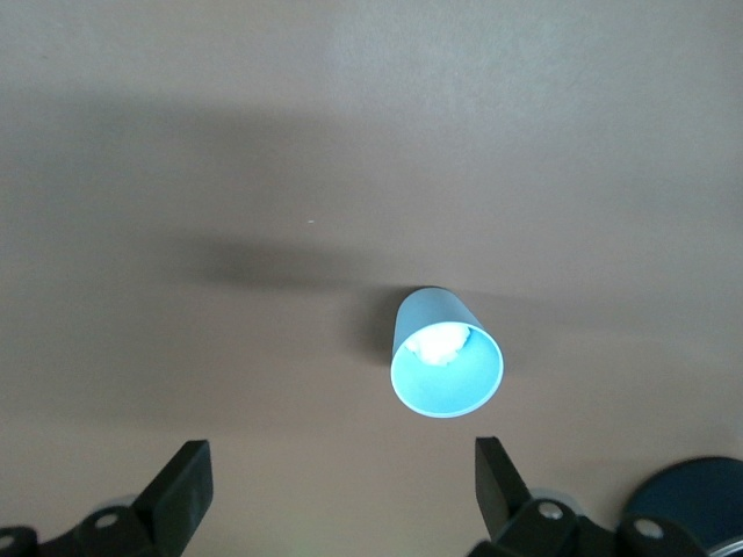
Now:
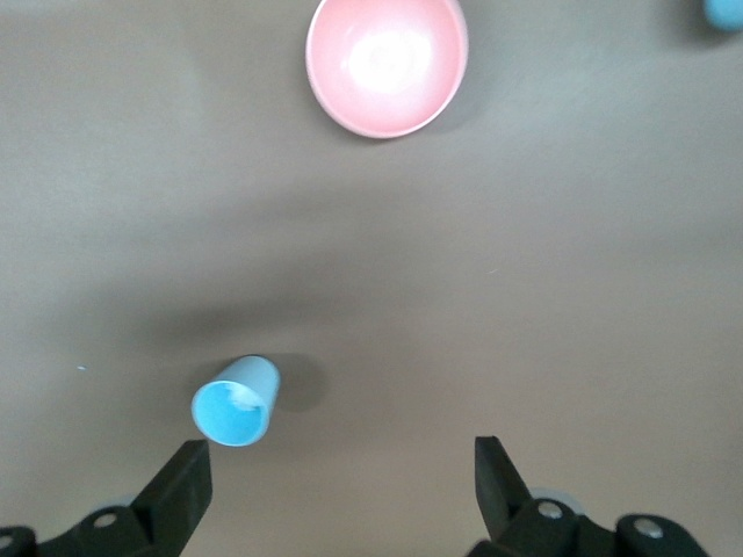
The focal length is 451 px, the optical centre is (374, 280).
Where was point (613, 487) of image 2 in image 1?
[401, 507]
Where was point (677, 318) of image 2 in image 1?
[515, 335]
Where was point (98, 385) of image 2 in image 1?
out of view
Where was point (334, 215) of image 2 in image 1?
[78, 76]
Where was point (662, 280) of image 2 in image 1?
[509, 285]
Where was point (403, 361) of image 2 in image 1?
[164, 315]
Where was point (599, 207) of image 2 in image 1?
[457, 171]
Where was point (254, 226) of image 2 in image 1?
out of view
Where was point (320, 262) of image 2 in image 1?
[51, 146]
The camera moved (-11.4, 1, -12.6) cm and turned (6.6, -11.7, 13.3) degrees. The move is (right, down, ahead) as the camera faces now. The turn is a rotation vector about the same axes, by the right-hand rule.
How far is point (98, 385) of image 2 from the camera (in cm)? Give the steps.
Match in image 1: out of view, so can't triangulate
Depth ~ 56.4 cm
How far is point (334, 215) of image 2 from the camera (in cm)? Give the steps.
Match in image 1: (78, 76)
Lens distortion: small
Without the rotation = (78, 76) rotated by (-6.6, 11.7, -13.3) degrees = (176, 206)
Shift in x = 176 - 334 = -158 px
Pixels from centre = 176 - 374 = -198 px
Depth = (focal length * move right - pixels from centre * move ahead) / shift = (451 * (-11.4) - (-198) * (-12.6)) / (-158) = (-5141.4 - 2494.8) / (-158) = -7636.2 / (-158) = 48.3 cm
